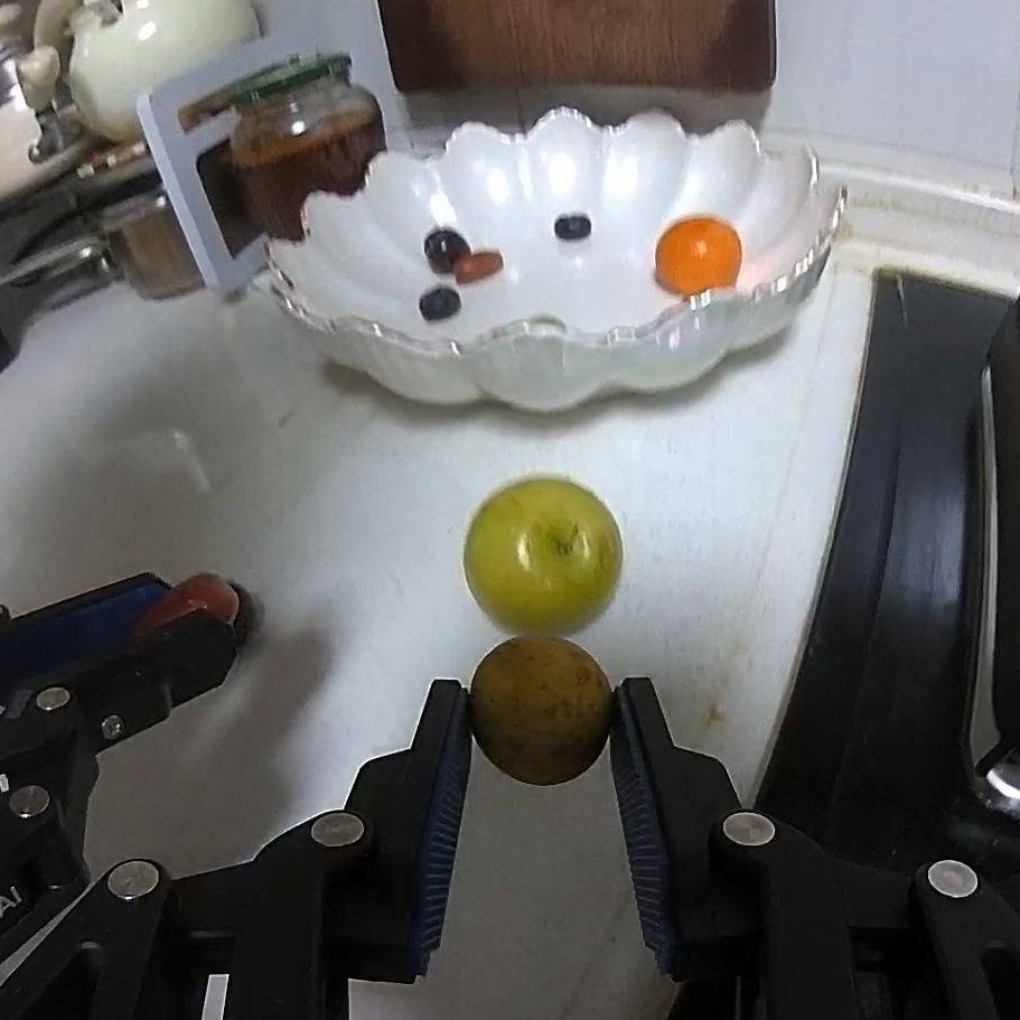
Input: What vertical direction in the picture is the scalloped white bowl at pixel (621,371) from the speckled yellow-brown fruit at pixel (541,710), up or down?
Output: up
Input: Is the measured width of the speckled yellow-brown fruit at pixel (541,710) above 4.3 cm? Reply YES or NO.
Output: NO
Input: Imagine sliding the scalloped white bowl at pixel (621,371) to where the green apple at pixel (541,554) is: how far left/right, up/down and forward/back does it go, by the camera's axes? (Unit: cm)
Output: 2.9 cm to the left / 6.3 cm down / 5.0 cm back
